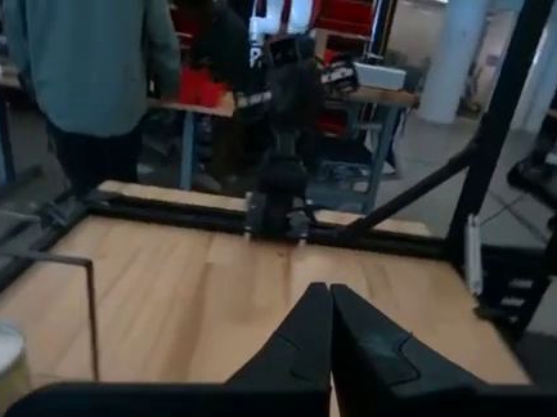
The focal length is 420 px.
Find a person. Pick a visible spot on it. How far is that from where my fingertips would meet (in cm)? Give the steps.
Where the fingertips would meet: pixel (336, 308), depth ≈ 11.0 cm
Person: pixel (88, 64), depth ≈ 170.5 cm
Ahead = object depth - fingertip depth = 170.5 - 11.0 = 159.5 cm
Right of the fingertips ≈ -87.5 cm
Down from the fingertips ≈ -72.3 cm
Straight-line distance = √(ahead² + right² + down²) = √(159.5² + (-87.5)² + (-72.3)²) = 195.8 cm
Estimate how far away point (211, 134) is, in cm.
340.5
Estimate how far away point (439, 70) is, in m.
4.956
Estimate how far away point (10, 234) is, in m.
2.292
